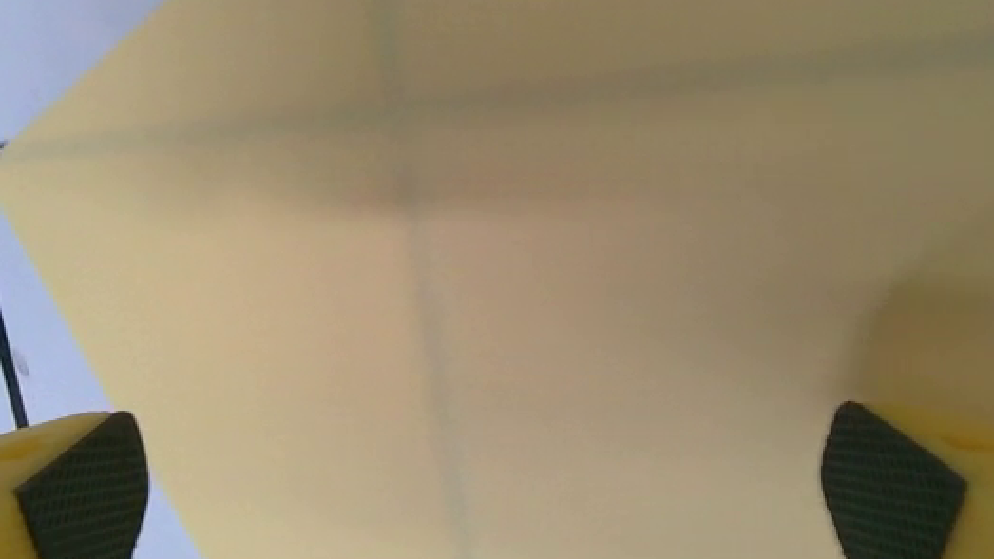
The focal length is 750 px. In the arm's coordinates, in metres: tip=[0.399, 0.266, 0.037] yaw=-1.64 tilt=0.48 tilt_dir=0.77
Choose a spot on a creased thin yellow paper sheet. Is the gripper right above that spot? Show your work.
Creased thin yellow paper sheet: at (477, 232)
Spot straight below the gripper: (542, 367)
Offset right in the image: about -0.010 m
Offset up in the image: about 0.021 m
Image right, in the arm's axes = (cos(yaw), sin(yaw)) = (cos(-1.64), sin(-1.64)) = (-0.069, -0.998)
Image up, in the arm's axes = (-sin(yaw), cos(yaw)) = (0.998, -0.069)
Move = offset right * image right + offset up * image up = -0.010 * (-0.069, -0.998) + 0.021 * (0.998, -0.069) = (0.022, 0.009) m
New position = tip + move = (0.399, 0.266) + (0.022, 0.009) = (0.421, 0.275) m
Length of the move = sqrt(0.022^2 + 0.009^2) = 0.024 m
Lined up (within 0.02 m)? 0.024 >= 0.02, so no
